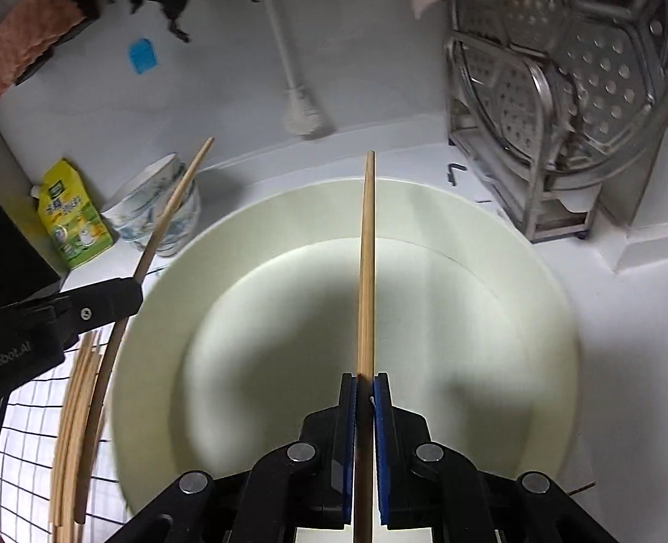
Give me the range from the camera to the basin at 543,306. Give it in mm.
170 mm, roughly.
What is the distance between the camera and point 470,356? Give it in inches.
It's roughly 8.0 in from the lens.
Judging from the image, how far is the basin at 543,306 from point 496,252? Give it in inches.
That's roughly 2.2 in.
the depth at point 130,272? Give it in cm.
About 41.4 cm from the camera.
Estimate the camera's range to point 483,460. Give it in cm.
About 15.7 cm from the camera.
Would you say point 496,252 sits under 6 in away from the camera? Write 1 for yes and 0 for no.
0
